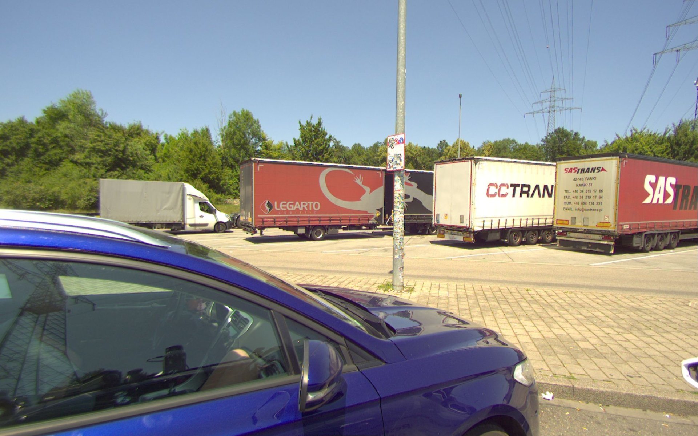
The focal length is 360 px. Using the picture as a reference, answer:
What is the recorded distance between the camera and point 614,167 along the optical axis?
555 inches

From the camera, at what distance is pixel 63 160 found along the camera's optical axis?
4013 centimetres

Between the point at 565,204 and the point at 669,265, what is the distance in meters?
4.70

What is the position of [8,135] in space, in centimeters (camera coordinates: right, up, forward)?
(-3592, 857, 3744)

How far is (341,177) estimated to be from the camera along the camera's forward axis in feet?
64.8

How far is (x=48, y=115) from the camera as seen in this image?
42.8 metres

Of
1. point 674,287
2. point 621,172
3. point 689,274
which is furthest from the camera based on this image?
point 621,172

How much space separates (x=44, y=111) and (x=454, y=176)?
1975 inches

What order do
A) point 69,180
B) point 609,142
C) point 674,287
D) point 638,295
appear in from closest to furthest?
point 638,295 → point 674,287 → point 69,180 → point 609,142

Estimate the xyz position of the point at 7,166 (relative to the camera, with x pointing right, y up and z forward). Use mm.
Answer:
(-35162, 5259, 36558)

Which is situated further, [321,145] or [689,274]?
[321,145]

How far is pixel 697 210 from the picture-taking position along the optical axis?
1861 centimetres

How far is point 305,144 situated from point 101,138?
834 inches

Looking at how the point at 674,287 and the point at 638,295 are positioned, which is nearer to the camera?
the point at 638,295

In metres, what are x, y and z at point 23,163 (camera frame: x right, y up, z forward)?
(-33.48, 5.58, 36.51)

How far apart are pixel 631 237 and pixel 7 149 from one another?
53.4 m

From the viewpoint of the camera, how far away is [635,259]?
510 inches

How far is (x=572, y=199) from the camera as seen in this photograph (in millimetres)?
15655

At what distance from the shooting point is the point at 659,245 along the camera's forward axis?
17120 millimetres

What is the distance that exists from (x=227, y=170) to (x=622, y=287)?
129ft

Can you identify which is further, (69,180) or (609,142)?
(609,142)

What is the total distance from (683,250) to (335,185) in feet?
53.2

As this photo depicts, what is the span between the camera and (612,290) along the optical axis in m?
6.48
